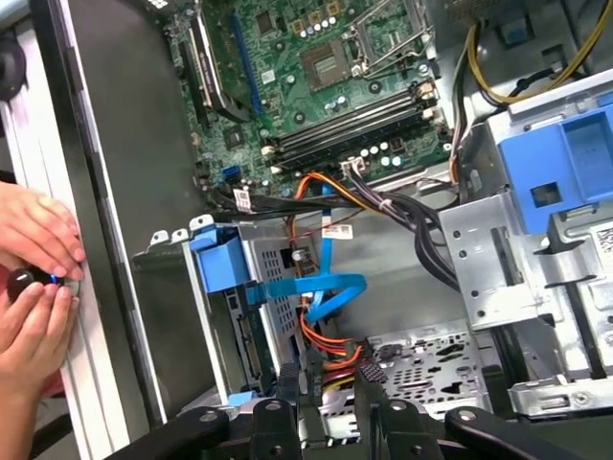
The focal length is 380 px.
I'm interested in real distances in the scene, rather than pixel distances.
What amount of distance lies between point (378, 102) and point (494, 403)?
0.839ft

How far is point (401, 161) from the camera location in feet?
1.10

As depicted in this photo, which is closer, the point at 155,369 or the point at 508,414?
the point at 508,414

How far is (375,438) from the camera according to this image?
0.11m

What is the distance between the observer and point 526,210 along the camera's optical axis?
0.17 meters

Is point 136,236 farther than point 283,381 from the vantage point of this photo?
Yes

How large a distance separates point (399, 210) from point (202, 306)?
15.5 centimetres

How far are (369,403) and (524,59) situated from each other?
32.3 centimetres

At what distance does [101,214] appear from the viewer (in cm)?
24.8

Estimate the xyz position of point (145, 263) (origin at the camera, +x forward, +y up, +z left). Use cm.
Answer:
(29.1, -2.1, 12.3)

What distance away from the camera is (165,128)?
363 mm

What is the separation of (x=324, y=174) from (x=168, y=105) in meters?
0.19

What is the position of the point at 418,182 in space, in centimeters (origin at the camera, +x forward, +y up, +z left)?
(33.8, 4.7, -10.1)

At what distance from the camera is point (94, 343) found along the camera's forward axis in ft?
1.57

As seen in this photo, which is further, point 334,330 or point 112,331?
point 334,330

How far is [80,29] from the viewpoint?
272mm

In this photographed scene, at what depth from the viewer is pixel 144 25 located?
0.38 meters

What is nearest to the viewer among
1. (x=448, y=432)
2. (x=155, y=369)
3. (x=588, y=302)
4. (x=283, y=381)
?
(x=448, y=432)

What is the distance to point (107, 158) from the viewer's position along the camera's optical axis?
0.26 metres

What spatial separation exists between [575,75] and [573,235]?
7.74 inches

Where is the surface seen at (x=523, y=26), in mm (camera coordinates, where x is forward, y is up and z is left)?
(312, 174, -182)

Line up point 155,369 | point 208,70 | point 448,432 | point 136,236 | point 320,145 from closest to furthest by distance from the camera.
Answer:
point 448,432 → point 155,369 → point 136,236 → point 208,70 → point 320,145

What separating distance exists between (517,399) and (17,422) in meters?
0.59
